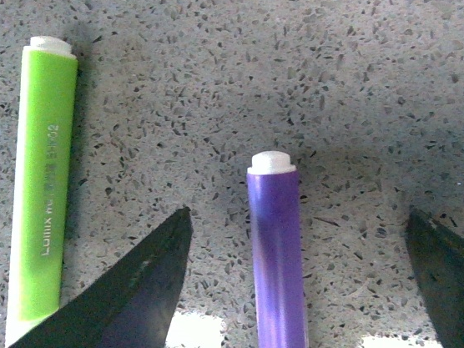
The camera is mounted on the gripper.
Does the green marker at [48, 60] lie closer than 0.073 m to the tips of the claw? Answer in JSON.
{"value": false}
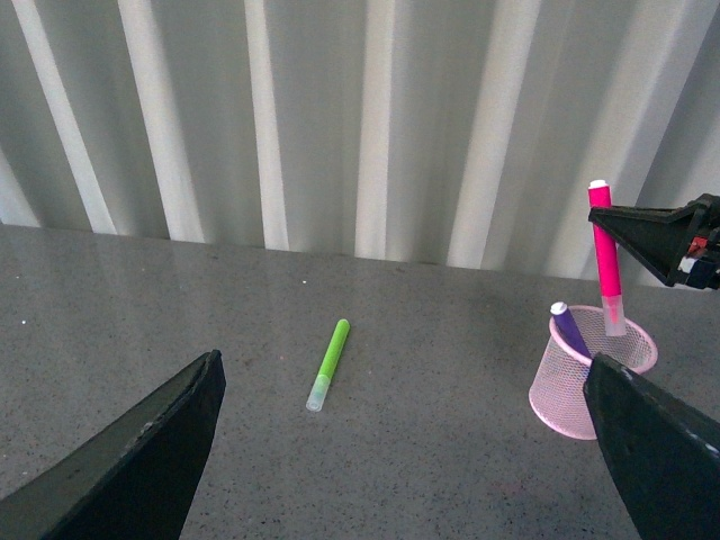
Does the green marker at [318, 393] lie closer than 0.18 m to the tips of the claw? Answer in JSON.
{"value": false}
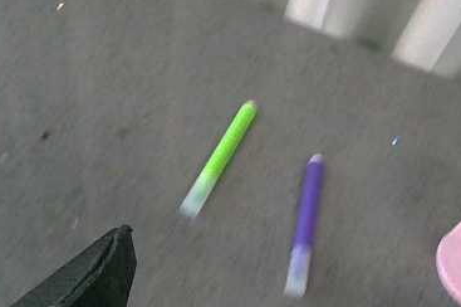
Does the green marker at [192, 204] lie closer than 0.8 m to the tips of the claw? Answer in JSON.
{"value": true}
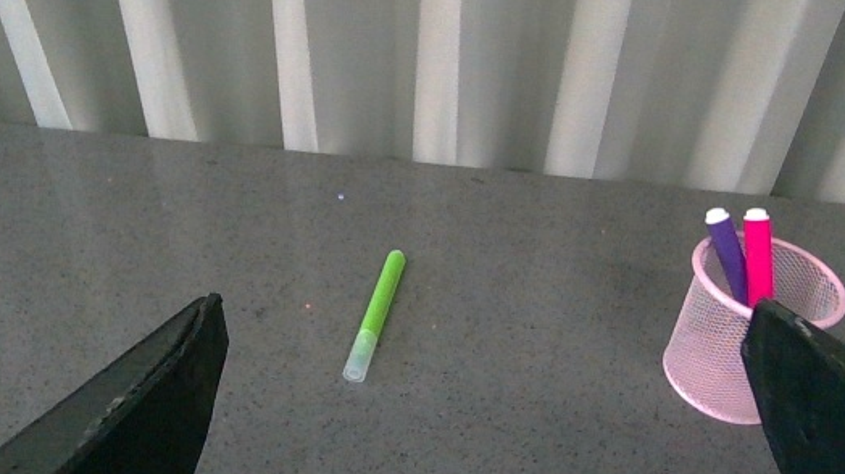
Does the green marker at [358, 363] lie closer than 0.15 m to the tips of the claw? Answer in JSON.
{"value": false}
